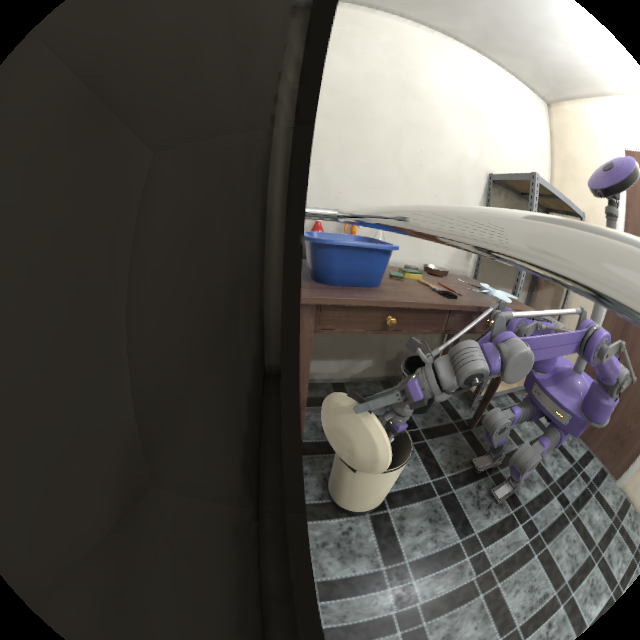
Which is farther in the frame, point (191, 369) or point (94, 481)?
point (191, 369)

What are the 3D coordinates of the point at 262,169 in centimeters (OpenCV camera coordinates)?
(-21.3, -55.6, 77.8)

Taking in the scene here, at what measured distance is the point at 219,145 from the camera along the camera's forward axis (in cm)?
25.5

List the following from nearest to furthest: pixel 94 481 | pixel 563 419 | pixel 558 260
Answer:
pixel 558 260 < pixel 94 481 < pixel 563 419

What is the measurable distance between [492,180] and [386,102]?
77.6cm

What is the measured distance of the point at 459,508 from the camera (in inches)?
28.06

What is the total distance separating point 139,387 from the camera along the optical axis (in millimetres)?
131

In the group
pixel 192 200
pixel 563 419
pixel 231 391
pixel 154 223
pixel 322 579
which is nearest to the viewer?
pixel 154 223

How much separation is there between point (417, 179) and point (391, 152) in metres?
0.199

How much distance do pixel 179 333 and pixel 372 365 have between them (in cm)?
141.9

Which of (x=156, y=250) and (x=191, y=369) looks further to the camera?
(x=191, y=369)

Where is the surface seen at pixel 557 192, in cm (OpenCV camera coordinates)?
(134.8, -72.4, 79.2)

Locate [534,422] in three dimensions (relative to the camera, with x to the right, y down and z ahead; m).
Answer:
(1.467, 0.701, 1.128)

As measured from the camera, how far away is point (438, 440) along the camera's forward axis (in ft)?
3.594

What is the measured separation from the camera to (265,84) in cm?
48.1

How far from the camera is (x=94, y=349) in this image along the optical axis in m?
0.087

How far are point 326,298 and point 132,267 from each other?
563 millimetres

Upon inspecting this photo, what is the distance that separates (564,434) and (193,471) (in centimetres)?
117.1

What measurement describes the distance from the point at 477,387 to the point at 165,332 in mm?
1620

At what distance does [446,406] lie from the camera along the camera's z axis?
134.6cm

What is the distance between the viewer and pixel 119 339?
0.111m

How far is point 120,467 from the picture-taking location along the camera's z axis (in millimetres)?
92

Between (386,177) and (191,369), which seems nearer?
(191,369)
